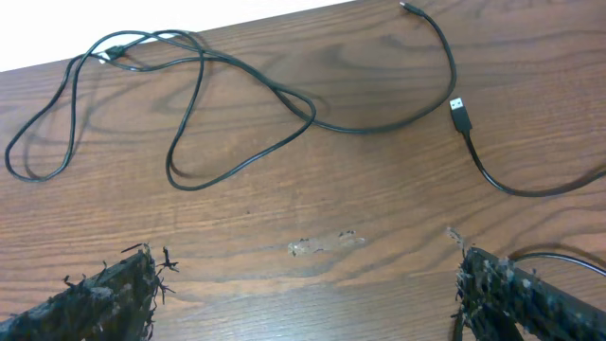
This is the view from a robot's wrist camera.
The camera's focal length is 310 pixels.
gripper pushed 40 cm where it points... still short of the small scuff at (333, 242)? No.
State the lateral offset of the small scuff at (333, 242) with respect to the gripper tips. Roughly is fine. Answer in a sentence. The lateral move that lines the hand up with the small scuff at (333, 242) is 3 cm to the right.
